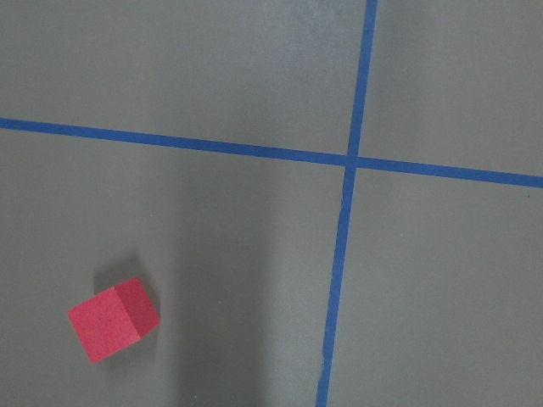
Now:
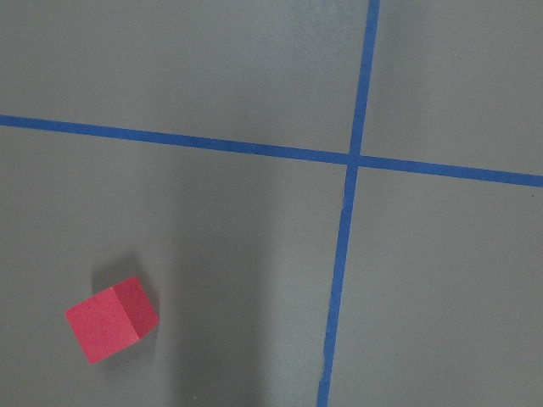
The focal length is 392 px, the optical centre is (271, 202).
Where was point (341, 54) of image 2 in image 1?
[339, 58]
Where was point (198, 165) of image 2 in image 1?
[198, 167]
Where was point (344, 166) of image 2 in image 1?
[343, 167]
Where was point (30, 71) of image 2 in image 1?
[32, 75]
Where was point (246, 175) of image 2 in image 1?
[246, 177]
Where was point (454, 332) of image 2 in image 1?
[451, 331]
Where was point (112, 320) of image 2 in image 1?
[114, 319]
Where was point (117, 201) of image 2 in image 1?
[118, 202]
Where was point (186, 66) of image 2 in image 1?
[186, 70]
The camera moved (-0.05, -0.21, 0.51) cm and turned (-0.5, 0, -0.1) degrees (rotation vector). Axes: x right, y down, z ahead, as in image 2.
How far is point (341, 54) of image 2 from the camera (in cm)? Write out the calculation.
Same point in image 1: (339, 58)
Lens distortion: small
Without the rotation = (339, 58) rotated by (0.5, 0, 0.1) degrees = (339, 54)
Parallax in x = 339 − 341 = -2 px, too small to triangulate
Depth ≈ 35.9 cm
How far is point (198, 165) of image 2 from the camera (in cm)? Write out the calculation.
Same point in image 1: (198, 167)
Lens distortion: small
Without the rotation = (198, 167) rotated by (0.5, 0, 0.1) degrees = (198, 163)
Parallax in y = 163 − 165 = -2 px, too small to triangulate
Depth ≈ 37.0 cm
